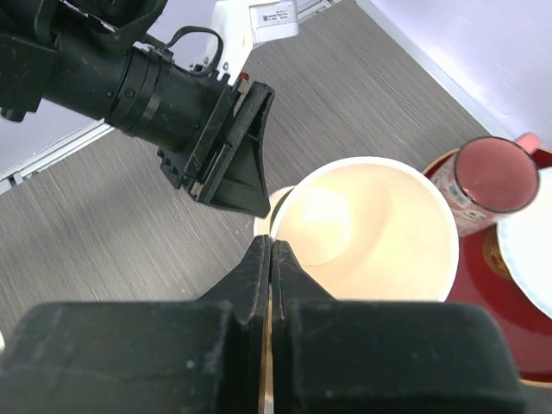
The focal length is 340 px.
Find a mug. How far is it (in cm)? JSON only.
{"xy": [487, 181], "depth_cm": 34.7}
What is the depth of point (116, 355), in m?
0.031
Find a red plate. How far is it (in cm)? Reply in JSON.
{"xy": [484, 284], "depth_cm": 42.4}
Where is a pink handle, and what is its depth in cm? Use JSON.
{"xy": [530, 141], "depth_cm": 36.0}
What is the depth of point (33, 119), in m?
0.491
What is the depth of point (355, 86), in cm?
52.3
